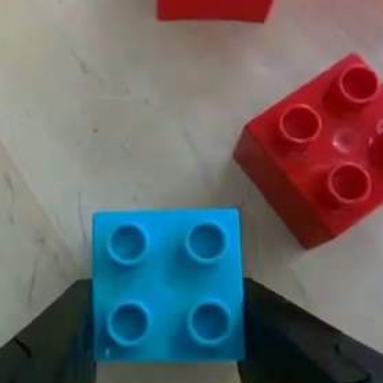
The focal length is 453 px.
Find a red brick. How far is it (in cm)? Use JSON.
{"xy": [342, 148], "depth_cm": 9.2}
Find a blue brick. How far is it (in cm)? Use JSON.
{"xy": [169, 285], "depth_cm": 8.9}
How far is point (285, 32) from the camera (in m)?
0.119
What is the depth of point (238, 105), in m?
0.116
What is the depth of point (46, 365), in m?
0.066
